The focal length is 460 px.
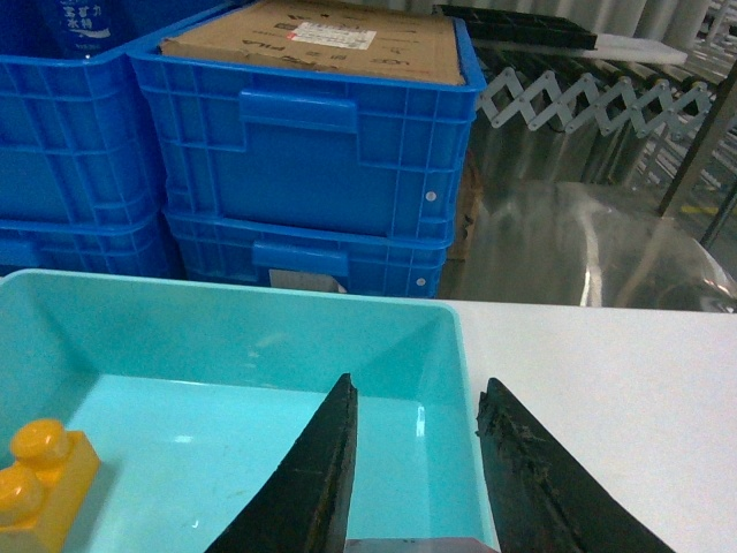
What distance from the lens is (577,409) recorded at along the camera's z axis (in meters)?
0.406

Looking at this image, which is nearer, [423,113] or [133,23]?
[423,113]

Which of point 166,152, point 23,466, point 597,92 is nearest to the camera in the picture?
point 23,466

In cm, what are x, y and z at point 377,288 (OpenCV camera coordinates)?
(0.1, 0.2, 53.0)

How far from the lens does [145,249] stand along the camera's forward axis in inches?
19.32

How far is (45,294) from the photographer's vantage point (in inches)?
13.19

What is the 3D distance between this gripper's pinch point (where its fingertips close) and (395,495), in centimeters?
25.2

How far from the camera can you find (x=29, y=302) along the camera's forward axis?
331 millimetres

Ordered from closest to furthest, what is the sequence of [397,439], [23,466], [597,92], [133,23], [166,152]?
[23,466] < [397,439] < [166,152] < [133,23] < [597,92]

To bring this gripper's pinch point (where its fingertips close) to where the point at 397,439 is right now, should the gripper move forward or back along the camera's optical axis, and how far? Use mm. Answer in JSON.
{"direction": "forward", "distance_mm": 253}

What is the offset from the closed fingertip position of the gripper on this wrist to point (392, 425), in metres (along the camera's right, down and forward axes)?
(0.003, 0.087, 0.261)

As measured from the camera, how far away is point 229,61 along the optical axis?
16.93 inches

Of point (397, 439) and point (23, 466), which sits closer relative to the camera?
point (23, 466)

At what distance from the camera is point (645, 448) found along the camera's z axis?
38.0 centimetres

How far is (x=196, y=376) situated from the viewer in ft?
1.245

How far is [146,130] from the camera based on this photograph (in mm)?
464

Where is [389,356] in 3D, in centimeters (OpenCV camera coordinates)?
(1.0, 5.4, 35.6)

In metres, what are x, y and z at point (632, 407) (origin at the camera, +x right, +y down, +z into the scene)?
(0.233, 0.109, 0.415)

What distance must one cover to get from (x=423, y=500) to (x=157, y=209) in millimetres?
398

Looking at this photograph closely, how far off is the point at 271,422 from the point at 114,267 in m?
0.270

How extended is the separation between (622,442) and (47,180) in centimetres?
57.2

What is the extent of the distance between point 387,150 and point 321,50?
0.173 metres

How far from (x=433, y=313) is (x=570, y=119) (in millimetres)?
1055

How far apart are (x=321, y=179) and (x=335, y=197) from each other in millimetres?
24

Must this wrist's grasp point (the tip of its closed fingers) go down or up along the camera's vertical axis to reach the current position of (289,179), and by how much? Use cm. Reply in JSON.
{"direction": "up", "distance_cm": 13.1}

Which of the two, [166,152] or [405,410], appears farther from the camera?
[166,152]

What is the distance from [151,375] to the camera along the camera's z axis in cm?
38.1
